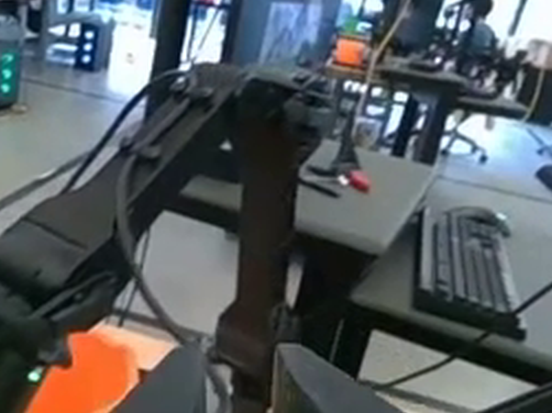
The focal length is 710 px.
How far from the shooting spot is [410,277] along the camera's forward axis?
3.720 ft

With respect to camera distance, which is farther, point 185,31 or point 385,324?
point 185,31

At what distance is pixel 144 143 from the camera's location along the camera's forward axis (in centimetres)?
46.9

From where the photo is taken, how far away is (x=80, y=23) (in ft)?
18.01

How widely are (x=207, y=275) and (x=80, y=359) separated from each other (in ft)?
7.92

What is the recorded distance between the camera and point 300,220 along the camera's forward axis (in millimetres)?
1091

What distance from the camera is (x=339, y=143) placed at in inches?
59.99

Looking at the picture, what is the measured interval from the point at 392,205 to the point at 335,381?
1.19 meters

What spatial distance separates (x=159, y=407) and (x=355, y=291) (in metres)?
1.01

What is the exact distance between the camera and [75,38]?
5.61 metres

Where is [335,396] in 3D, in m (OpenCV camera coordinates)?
(0.007, 0.023, 0.086)

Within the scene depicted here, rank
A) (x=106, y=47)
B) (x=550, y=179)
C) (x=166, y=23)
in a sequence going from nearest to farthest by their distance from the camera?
1. (x=166, y=23)
2. (x=550, y=179)
3. (x=106, y=47)

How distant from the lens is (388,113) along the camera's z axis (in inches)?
155.98

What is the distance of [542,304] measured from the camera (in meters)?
1.14

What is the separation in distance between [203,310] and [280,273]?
6.993 ft

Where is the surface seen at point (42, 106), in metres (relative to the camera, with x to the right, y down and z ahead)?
(-1.692, -0.727, 5.017)

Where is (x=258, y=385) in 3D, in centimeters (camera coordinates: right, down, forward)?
(-2.0, 18.9, 74.7)

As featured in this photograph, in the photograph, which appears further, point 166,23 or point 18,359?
point 166,23

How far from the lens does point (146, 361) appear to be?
86.5cm

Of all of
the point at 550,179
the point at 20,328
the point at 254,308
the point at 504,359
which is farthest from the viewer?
the point at 550,179

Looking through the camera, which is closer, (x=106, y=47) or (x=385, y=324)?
(x=385, y=324)

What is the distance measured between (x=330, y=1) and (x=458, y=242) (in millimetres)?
545

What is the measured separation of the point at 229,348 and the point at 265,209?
189 millimetres
